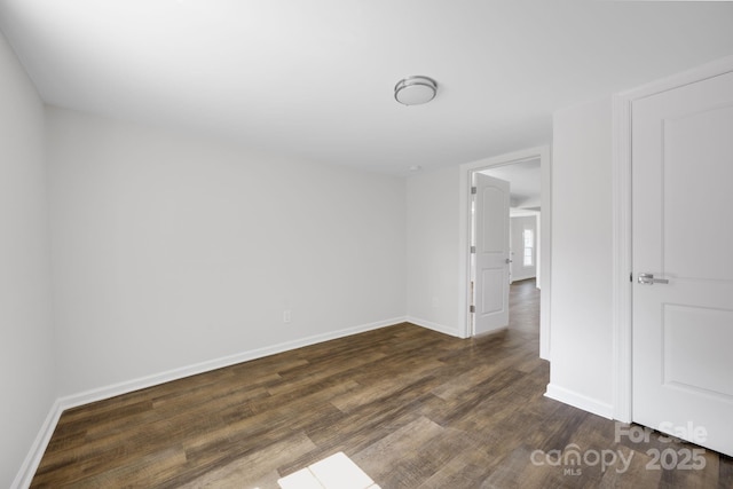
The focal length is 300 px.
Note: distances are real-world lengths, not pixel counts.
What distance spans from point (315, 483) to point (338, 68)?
7.44 ft

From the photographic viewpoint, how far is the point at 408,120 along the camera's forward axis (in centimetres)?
248

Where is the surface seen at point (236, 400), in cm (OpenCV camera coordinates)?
(-103, 123, 233)

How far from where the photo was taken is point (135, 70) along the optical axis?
175cm

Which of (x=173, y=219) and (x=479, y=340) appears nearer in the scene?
(x=173, y=219)

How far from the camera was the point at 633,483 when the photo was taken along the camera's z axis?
150cm

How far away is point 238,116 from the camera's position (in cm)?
238

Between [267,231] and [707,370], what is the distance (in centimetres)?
354

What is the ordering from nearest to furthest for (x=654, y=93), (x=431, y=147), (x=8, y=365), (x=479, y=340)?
(x=8, y=365), (x=654, y=93), (x=431, y=147), (x=479, y=340)

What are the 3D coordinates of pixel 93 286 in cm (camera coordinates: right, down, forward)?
(-215, 33, 232)

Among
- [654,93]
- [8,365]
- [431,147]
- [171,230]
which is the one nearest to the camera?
[8,365]

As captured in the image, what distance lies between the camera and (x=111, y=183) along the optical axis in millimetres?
2398

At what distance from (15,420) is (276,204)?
239 cm

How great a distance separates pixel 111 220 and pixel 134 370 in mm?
1266

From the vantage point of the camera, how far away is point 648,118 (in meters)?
1.92

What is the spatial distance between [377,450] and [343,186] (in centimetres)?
295

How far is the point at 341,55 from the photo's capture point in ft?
5.32

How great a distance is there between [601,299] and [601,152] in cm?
104

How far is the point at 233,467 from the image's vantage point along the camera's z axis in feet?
5.31

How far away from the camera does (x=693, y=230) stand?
5.76ft

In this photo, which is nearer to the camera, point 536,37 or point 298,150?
point 536,37

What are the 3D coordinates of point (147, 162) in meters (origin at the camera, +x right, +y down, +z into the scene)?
(-1.90, -0.71, 2.55)

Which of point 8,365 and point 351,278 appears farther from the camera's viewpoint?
point 351,278
